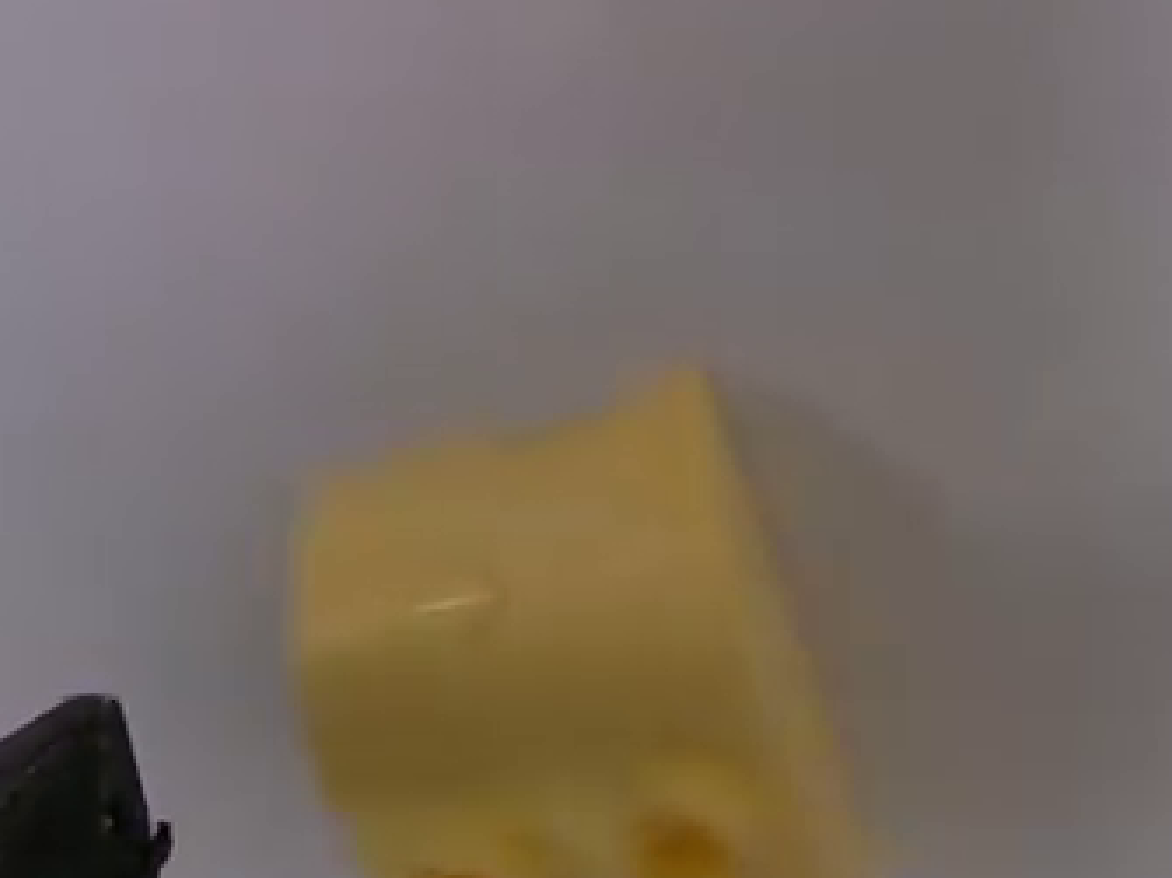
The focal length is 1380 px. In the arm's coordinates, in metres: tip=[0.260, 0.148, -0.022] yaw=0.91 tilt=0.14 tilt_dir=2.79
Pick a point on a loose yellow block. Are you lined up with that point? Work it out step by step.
Loose yellow block: at (551, 638)
Where the gripper would land: (735, 771)
Offset right in the picture ~ -0.011 m
Offset up in the picture ~ 0.014 m
Picture right, in the arm's axes = (cos(yaw), sin(yaw)) = (cos(0.91), sin(0.91)) = (0.614, 0.790)
Picture up, in the arm's axes = (-sin(yaw), cos(yaw)) = (-0.790, 0.614)
Move = offset right * picture right + offset up * picture up = -0.011 * (0.614, 0.790) + 0.014 * (-0.790, 0.614) = (-0.018, 0.000) m
Target = tip + move = (0.260, 0.148) + (-0.018, 0.000) = (0.242, 0.148) m
Distance to move = sqrt((-0.018)**2 + 0.000**2) = 0.018 m
Lined up (within 0.02 m)? 0.018 < 0.02, so yes
